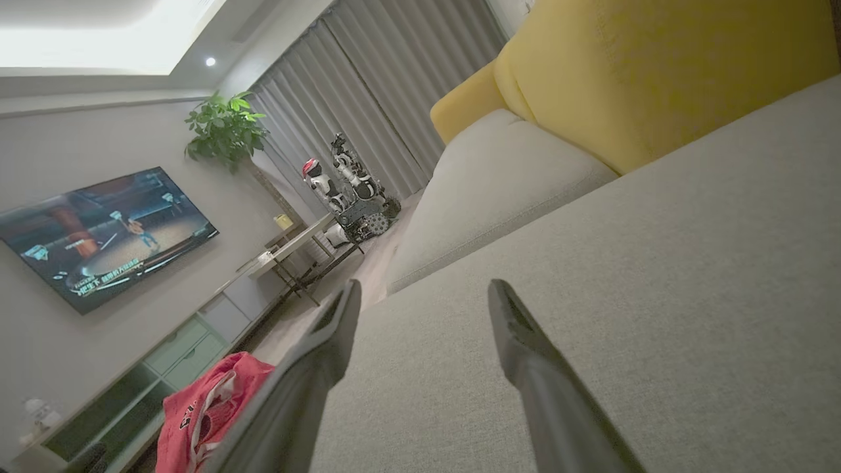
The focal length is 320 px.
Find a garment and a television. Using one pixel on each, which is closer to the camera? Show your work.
Garment: pixel (209, 407), depth ≈ 44.3 cm
Television: pixel (106, 230), depth ≈ 211.2 cm
Compare the depths: 44.3 < 211.2
Answer: garment
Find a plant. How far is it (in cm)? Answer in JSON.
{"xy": [227, 125], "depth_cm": 313.3}
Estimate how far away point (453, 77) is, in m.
3.361
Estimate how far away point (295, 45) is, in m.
3.437
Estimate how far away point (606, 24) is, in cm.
45.9
